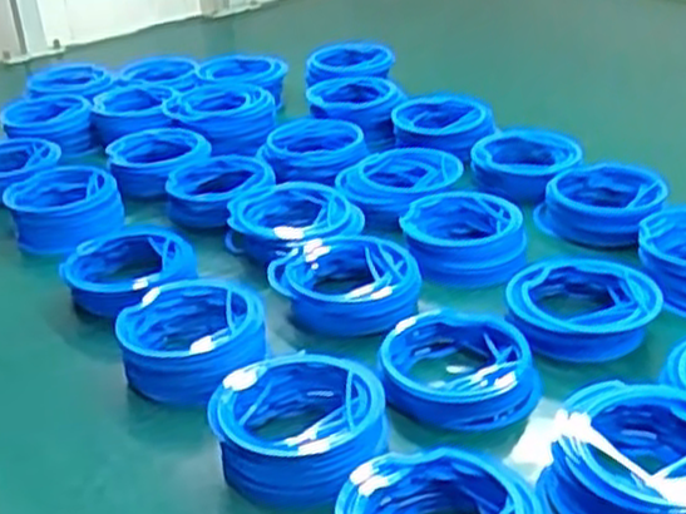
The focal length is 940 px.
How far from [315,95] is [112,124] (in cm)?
22.0

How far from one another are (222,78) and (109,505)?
625 mm

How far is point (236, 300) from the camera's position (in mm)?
683

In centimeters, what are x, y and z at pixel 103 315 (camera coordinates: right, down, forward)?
(-18.1, 4.4, 71.3)

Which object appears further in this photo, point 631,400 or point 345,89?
point 345,89

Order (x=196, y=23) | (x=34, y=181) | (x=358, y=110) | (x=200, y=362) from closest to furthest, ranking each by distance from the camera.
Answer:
(x=200, y=362) → (x=34, y=181) → (x=358, y=110) → (x=196, y=23)

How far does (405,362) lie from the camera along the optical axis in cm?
63.2

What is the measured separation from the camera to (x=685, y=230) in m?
0.73

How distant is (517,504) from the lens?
470 millimetres

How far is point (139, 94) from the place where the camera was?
102.1 cm

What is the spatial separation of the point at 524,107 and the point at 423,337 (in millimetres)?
1231

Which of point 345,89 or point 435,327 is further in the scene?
point 345,89

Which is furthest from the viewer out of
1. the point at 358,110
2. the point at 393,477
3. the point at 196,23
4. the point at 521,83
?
the point at 521,83

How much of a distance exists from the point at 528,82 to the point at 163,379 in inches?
51.50

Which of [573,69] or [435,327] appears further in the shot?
[573,69]

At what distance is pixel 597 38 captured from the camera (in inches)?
68.82

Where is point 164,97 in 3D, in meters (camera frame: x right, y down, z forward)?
(-0.191, -0.171, 1.007)

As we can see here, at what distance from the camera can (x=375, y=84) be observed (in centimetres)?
103.2

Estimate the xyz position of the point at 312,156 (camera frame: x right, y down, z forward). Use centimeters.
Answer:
(-2.9, -9.6, 89.1)

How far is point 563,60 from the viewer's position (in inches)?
69.63

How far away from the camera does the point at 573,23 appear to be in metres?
1.72

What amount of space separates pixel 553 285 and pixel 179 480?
0.32 meters

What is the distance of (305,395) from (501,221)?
26.2cm
